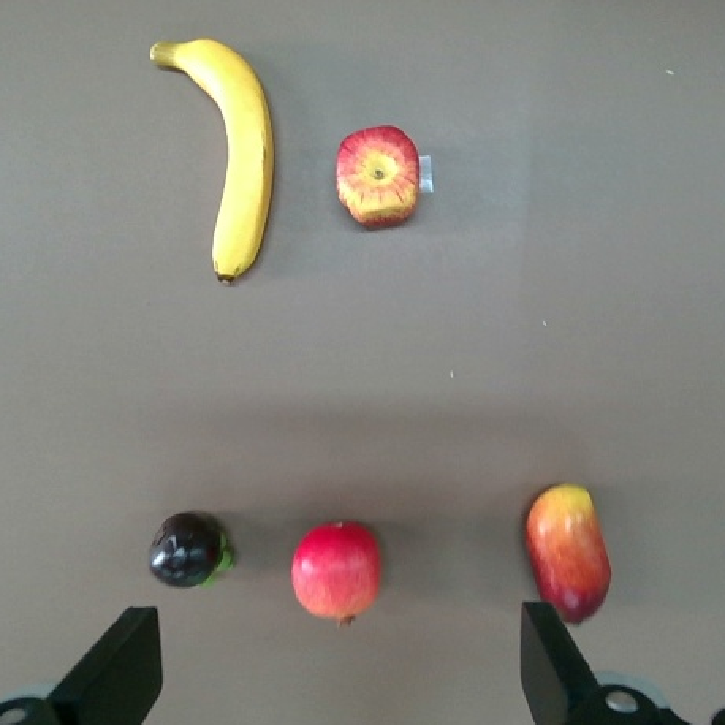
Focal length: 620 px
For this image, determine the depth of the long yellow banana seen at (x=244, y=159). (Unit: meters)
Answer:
0.470 meters from the camera.
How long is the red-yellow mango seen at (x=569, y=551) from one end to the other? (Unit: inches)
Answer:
4.4 inches, roughly.
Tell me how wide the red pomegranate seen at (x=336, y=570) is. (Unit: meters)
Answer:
The red pomegranate seen at (x=336, y=570): about 0.074 meters.
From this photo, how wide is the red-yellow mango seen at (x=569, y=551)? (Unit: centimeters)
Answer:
My estimate is 6.4 centimeters.
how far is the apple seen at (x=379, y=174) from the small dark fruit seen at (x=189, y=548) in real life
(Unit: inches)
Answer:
~13.2 inches
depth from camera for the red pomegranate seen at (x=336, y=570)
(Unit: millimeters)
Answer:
Its depth is about 497 millimeters.
